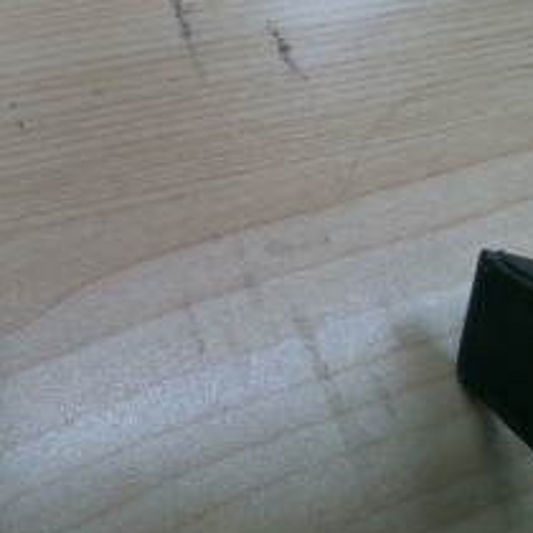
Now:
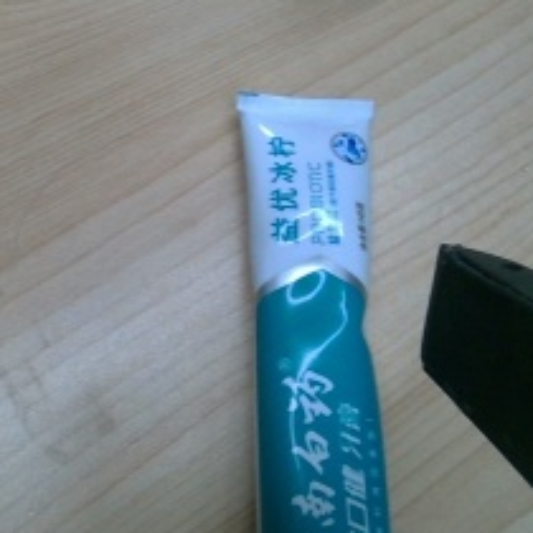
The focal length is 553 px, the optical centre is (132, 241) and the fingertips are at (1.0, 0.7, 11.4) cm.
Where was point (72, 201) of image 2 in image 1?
[444, 135]
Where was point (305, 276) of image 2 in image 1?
out of view
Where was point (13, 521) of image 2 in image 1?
out of view
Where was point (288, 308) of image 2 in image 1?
out of view
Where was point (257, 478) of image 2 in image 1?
out of view
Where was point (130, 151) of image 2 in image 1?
out of view
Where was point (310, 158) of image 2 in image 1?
out of view
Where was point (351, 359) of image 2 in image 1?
out of view
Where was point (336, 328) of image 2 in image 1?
out of view
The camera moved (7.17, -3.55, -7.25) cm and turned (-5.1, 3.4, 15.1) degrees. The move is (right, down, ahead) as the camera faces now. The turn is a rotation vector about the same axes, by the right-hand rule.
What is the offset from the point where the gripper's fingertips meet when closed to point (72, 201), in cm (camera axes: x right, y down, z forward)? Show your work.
Same point in image 1: (444, 135)
Lens distortion: small
Without the rotation = (444, 135) rotated by (5.1, -3.4, -15.1) degrees = (366, 13)
Shift in x = 366 - 72 = 294 px
Pixels from centre = 366 - 132 = 234 px
Depth = (focal length * move right - pixels from centre * move ahead) / shift = (553 * 7.17 - 234 * (-7.25)) / 294 = (3965.01 - (-1696.5)) / 294 = 5661.51 / 294 = 19.3 cm
Right of the camera = (x - centre x) * depth / focal length = (72 - 132) * 19.3 / 553 = -2.1 cm
Down from the camera = (y - centre y) * depth / focal length = (201 - 241) * 19.3 / 553 = -1.4 cm
Offset = (right, down, depth) - fingertips = (-2.1, -1.4, 19.3) - (1.0, 0.7, 11.4) = (-3.1, -2.1, 7.9) cm
If I closed now, would that point be between the fingertips? no
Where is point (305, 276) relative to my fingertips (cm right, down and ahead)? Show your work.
Same point in image 1: out of view, so can't triangulate
Estimated depth ≈ 15.8 cm
Right of the camera = (x - centre x) * depth / focal length = (305 - 132) * 15.8 / 553 = 4.9 cm
Down from the camera = (y - centre y) * depth / focal length = (276 - 241) * 15.8 / 553 = 1.0 cm
Offset = (right, down, depth) - fingertips = (4.9, 1.0, 15.8) - (1.0, 0.7, 11.4) = (3.9, 0.3, 4.4) cm
If I closed now, would that point be between the fingertips? no
